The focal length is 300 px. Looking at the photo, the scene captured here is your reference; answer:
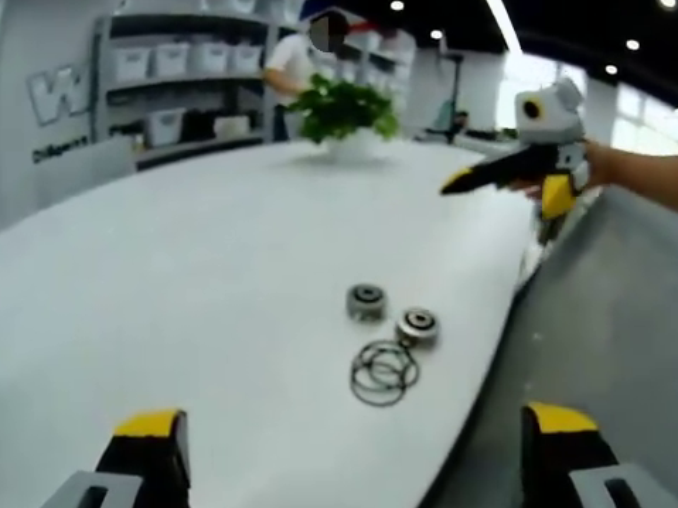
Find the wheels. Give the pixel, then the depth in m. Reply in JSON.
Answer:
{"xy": [367, 303], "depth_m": 0.283}

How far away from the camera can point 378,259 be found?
1.310ft

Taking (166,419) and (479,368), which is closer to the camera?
(166,419)

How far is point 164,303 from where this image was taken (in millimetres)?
292

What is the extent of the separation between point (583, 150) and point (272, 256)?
15.82 inches

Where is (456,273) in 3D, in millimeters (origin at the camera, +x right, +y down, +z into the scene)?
(155, 25, 377)

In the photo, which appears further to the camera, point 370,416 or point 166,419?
point 370,416

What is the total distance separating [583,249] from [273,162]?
0.91 metres

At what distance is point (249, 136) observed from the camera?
2.50 metres

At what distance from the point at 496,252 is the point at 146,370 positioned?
1.620 feet

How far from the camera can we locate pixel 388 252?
1.368 ft

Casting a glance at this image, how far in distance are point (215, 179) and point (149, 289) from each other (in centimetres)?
53.5

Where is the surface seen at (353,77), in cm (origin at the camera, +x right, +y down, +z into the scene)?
(15.8, -218.8, 325.8)

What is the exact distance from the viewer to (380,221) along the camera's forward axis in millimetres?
521

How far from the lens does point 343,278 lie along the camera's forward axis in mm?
354

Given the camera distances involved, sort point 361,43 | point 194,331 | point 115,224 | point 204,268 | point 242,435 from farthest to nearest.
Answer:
point 361,43, point 115,224, point 204,268, point 194,331, point 242,435

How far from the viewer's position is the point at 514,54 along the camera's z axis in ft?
11.46

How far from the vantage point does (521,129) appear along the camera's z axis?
280 mm
